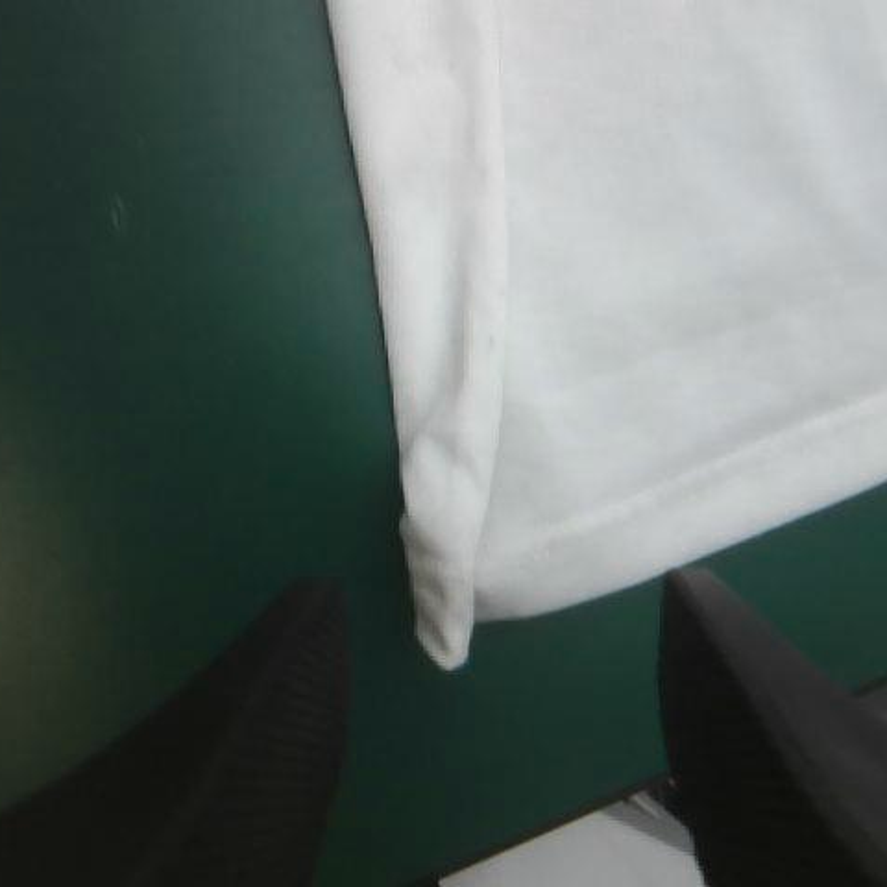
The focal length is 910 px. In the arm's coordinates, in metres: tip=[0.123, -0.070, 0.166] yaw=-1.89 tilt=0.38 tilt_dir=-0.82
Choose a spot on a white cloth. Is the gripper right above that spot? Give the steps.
White cloth: at (723, 259)
Spot straight below the gripper: (436, 536)
Error right in the picture: about 0.075 m
Error up in the picture: about 0.061 m
Picture right, in the arm's axes = (cos(yaw), sin(yaw)) = (cos(-1.89), sin(-1.89)) = (-0.314, -0.949)
Picture up, in the arm's axes = (-sin(yaw), cos(yaw)) = (0.949, -0.314)
Move = error right * picture right + error up * picture up = 0.075 * (-0.314, -0.949) + 0.061 * (0.949, -0.314) = (0.034, -0.090) m
Goal = tip + move = (0.123, -0.070) + (0.034, -0.090) = (0.157, -0.160) m
Distance to move = sqrt(0.034^2 + (-0.090)^2) = 0.096 m
Lined up (within 0.02 m)? 0.096 >= 0.02, so no
